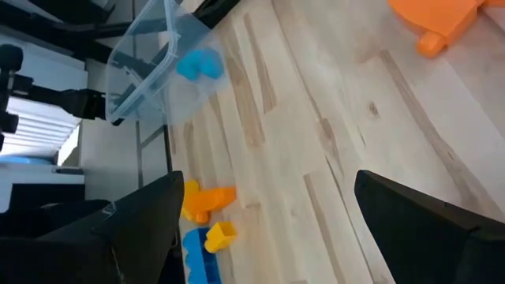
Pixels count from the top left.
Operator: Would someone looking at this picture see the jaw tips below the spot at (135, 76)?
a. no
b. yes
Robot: b
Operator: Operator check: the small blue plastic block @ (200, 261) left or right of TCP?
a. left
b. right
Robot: a
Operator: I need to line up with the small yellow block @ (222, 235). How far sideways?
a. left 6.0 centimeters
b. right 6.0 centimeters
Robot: a
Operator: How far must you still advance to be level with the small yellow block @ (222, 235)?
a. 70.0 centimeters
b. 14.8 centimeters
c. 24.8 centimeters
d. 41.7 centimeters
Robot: c
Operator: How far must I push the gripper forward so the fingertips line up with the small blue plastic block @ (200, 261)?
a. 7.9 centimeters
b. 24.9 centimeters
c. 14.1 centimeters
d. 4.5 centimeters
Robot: b
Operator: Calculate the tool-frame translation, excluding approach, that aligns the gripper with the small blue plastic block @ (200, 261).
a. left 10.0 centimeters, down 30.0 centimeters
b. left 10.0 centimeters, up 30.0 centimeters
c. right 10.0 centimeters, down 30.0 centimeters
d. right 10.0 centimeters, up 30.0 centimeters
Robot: a
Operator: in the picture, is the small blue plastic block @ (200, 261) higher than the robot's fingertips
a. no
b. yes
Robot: a
